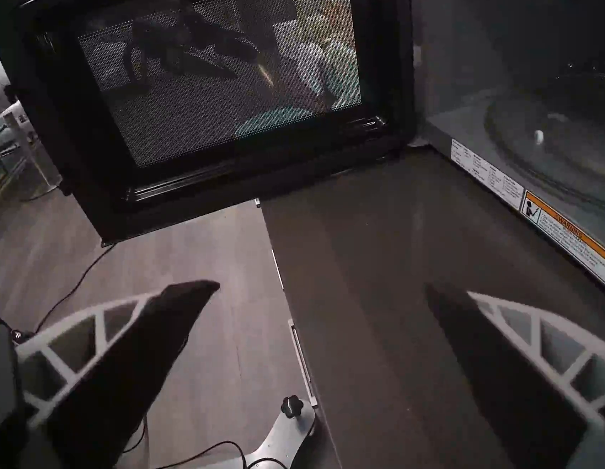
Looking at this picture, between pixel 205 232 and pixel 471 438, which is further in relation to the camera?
pixel 205 232

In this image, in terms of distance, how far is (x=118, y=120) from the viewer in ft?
1.13

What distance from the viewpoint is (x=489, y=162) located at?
33.6 cm

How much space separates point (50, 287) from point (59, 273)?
100 millimetres

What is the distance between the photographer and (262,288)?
1470 mm

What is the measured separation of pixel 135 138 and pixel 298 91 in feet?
0.61

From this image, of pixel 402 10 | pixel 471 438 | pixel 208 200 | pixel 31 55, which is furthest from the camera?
pixel 208 200

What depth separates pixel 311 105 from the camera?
1.291 feet

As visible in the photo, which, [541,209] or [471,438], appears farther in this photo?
[541,209]

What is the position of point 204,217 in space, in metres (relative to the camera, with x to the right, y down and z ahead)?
(-0.548, -0.091, 1.937)

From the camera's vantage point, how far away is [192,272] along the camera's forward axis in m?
1.63

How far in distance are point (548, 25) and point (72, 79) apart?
22.99 inches

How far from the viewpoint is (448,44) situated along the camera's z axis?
1.221ft

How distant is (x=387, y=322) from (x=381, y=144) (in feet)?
0.80

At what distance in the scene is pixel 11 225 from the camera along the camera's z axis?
234.2cm

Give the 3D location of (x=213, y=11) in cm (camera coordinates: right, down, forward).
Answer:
(-8.7, -21.3, 30.3)

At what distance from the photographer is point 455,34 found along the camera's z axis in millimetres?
367

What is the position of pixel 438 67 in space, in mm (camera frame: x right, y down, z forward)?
(166, -202, 387)

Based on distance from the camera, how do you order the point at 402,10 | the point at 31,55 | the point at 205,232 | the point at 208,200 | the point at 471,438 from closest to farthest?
the point at 471,438 < the point at 31,55 < the point at 402,10 < the point at 208,200 < the point at 205,232

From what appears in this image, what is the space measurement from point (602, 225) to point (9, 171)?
420.0cm

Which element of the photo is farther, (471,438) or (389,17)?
(389,17)

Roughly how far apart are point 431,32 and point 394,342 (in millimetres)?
336

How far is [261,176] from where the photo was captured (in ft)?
1.36
